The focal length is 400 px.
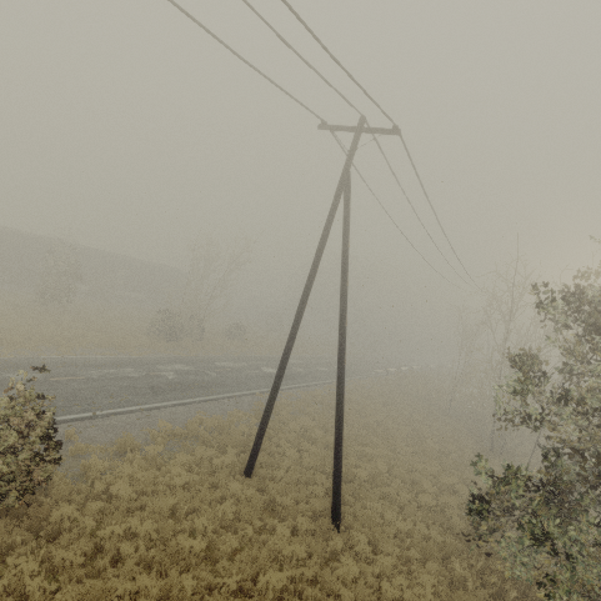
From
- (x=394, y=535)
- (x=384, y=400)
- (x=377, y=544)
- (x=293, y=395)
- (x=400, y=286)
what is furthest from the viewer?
(x=400, y=286)

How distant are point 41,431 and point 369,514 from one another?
9745mm

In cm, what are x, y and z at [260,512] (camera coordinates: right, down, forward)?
(-114, 624, 1134)

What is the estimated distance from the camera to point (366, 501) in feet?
44.2

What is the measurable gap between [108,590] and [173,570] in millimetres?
1161

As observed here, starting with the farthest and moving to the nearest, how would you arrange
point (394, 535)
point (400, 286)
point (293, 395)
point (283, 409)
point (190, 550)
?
point (400, 286) → point (293, 395) → point (283, 409) → point (394, 535) → point (190, 550)

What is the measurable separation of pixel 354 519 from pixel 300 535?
3.05 meters

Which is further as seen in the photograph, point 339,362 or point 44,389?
point 44,389

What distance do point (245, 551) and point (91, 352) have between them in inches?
723

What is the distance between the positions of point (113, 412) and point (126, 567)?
8793 millimetres

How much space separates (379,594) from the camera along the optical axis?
9.13 meters

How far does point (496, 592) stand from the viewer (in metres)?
10.3

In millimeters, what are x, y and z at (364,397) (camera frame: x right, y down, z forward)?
(4883, 7507, 29626)

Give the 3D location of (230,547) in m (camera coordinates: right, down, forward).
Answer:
(-1.69, 6.06, 9.45)

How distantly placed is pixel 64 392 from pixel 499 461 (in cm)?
2239

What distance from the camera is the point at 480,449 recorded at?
23.6 m

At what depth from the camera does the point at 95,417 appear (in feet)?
49.8

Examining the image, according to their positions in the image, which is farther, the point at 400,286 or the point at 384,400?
the point at 400,286

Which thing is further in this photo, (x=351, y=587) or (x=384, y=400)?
(x=384, y=400)
